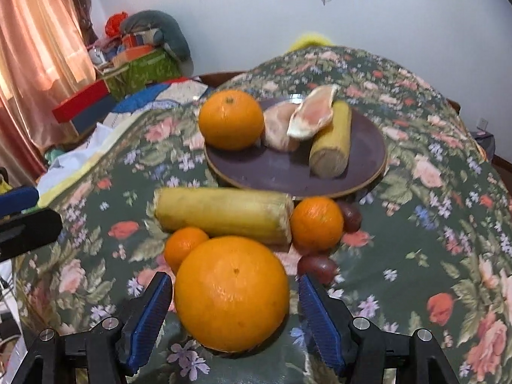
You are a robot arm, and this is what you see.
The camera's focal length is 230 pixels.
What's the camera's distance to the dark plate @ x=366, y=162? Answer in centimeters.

Around 19.2 cm.

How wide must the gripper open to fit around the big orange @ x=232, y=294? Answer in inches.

I'd say 2.3 in.

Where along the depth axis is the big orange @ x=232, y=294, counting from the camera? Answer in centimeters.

The depth is 10.1 cm.

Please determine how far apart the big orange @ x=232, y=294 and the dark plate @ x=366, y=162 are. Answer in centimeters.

approx 17.9 cm

